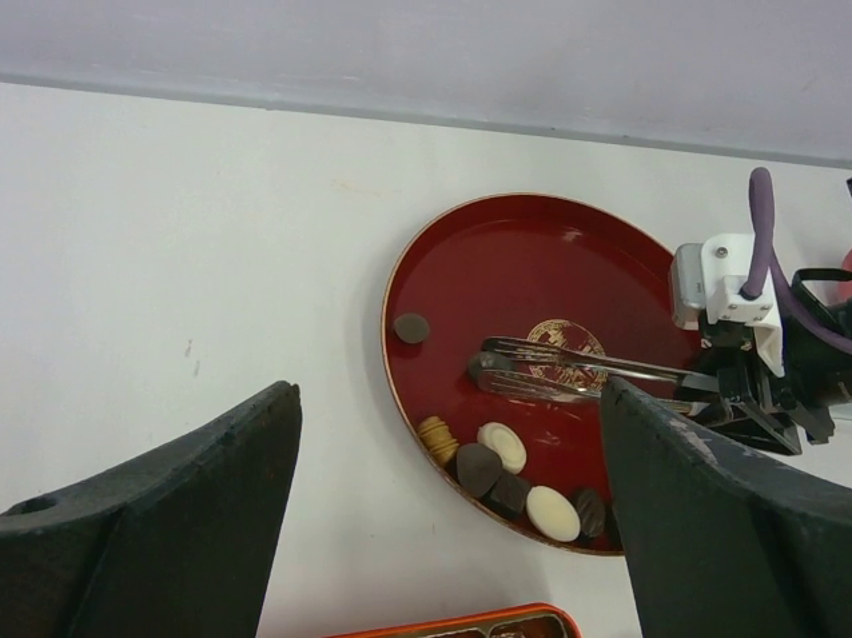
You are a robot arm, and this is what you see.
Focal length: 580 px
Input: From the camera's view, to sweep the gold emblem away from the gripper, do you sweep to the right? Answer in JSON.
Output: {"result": "yes"}
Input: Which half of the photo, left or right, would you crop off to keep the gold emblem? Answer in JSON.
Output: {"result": "left"}
